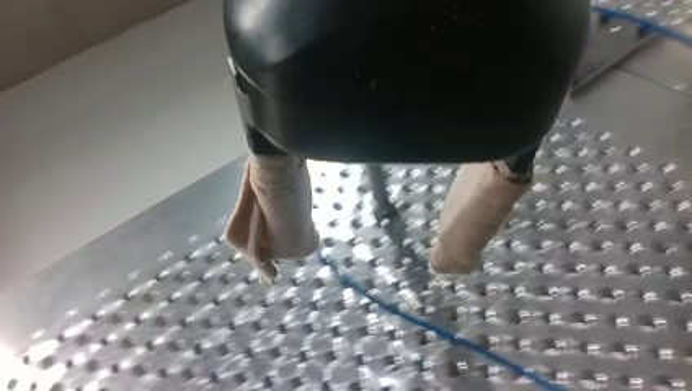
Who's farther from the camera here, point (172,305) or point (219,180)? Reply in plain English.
Of the pair point (172,305) and point (219,180), the one farther out is point (219,180).

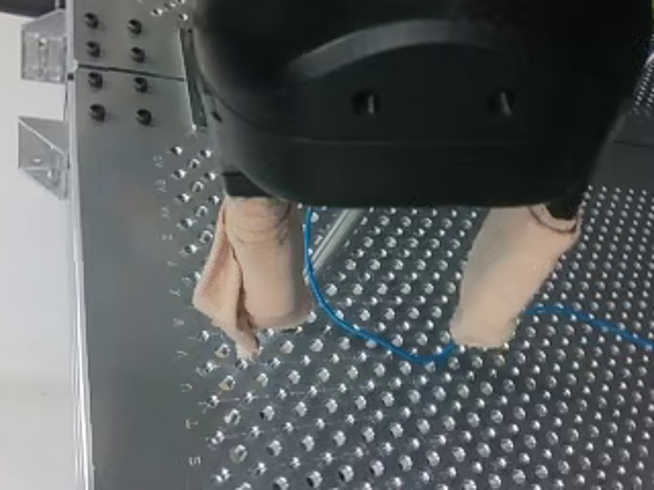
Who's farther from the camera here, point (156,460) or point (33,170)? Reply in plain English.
Of the pair point (156,460) and point (33,170), the one farther out is point (33,170).

